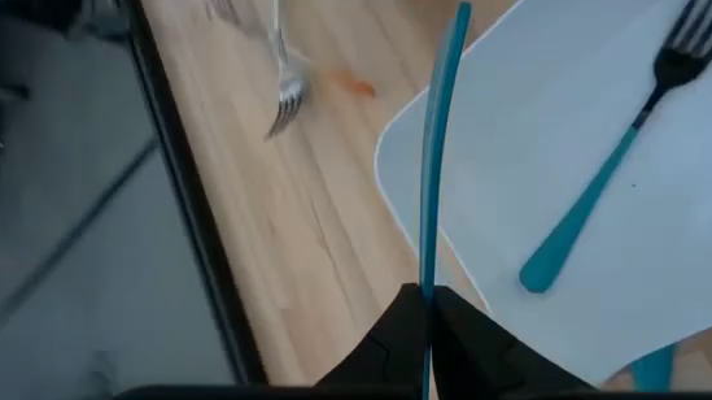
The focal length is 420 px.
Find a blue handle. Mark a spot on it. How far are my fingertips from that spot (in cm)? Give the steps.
Where the fingertips would meet: pixel (434, 308), depth ~ 11.0 cm
Blue handle: pixel (541, 269), depth ~ 22.1 cm
Forward = object depth - fingertip depth = 22.1 - 11.0 = 11.1 cm
Right of the fingertips ~ 6.7 cm
Down from the fingertips ~ -0.1 cm
Distance = sqrt(forward**2 + right**2 + down**2) = sqrt(11.1**2 + 6.7**2 + (-0.1)**2) = 13.0 cm
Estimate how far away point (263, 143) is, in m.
0.344
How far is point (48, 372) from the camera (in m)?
2.590
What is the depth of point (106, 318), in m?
2.204
